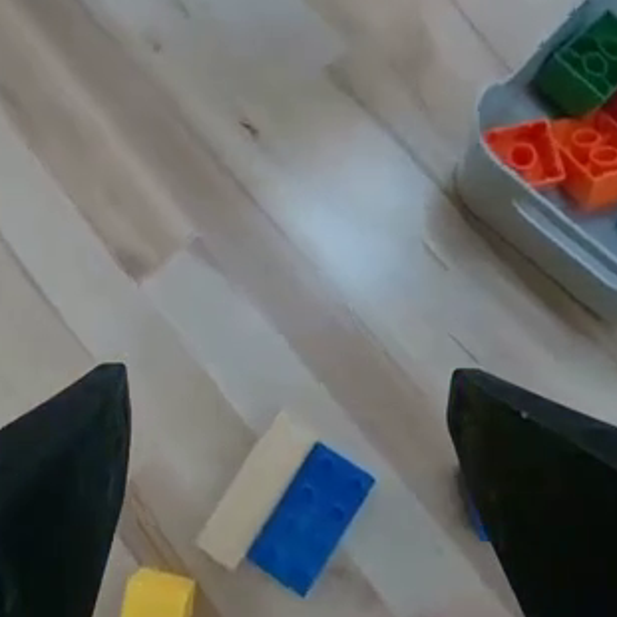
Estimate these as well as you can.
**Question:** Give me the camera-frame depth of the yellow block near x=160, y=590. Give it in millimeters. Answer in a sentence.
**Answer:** In this image, the depth of the yellow block near x=160, y=590 is roughly 302 mm.

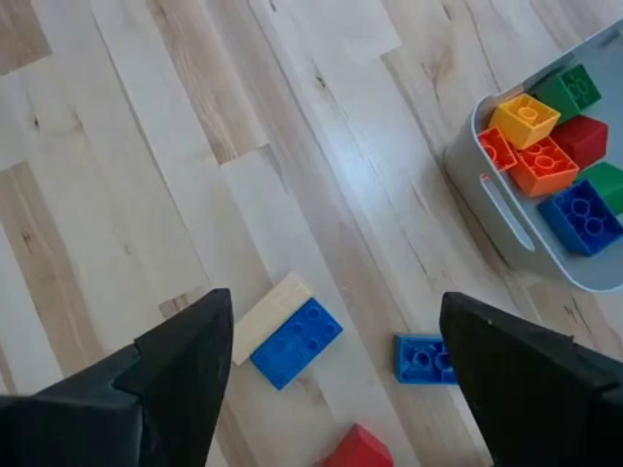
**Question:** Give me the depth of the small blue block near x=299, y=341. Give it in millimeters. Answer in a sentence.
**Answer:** In this image, the depth of the small blue block near x=299, y=341 is roughly 302 mm.

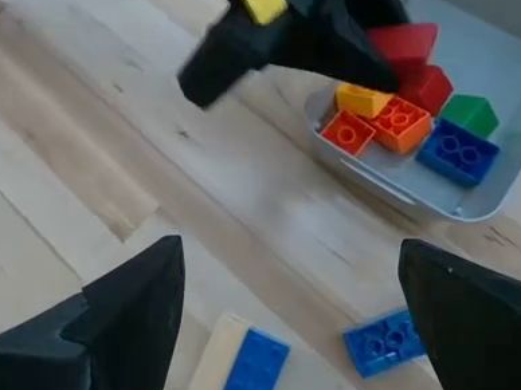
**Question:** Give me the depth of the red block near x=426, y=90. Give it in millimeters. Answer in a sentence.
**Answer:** In this image, the depth of the red block near x=426, y=90 is roughly 341 mm.

